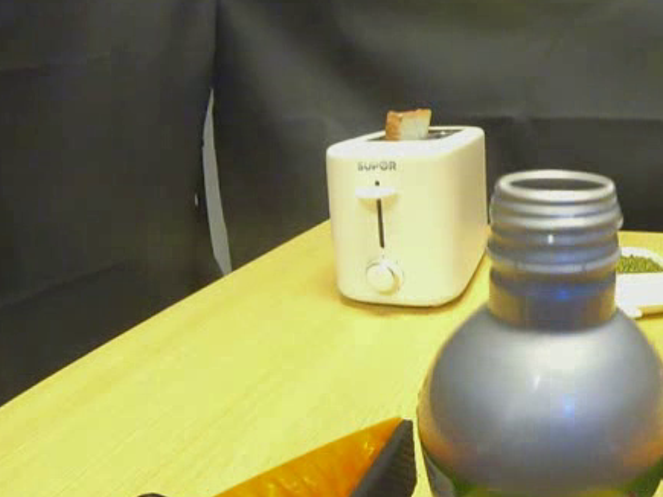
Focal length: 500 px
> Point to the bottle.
(544, 409)
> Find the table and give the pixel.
(237, 378)
